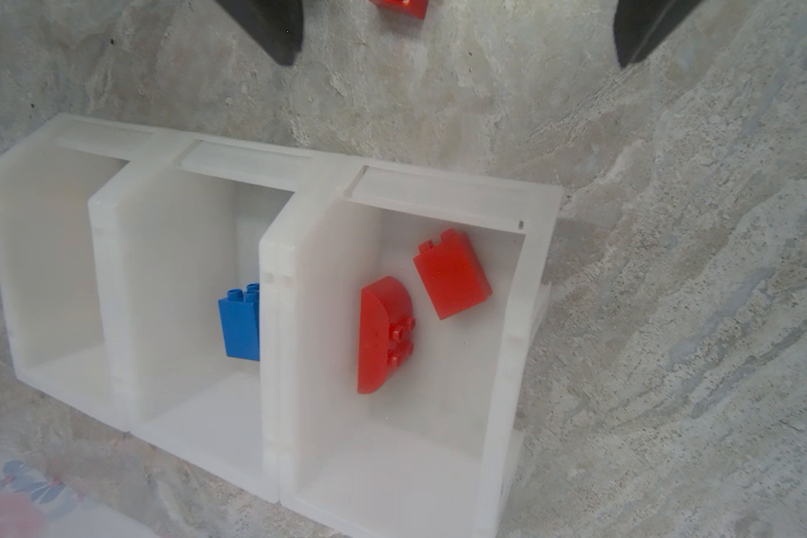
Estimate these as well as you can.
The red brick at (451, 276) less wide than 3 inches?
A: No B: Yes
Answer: B
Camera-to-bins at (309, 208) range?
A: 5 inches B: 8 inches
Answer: B
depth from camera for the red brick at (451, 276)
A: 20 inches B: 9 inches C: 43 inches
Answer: B
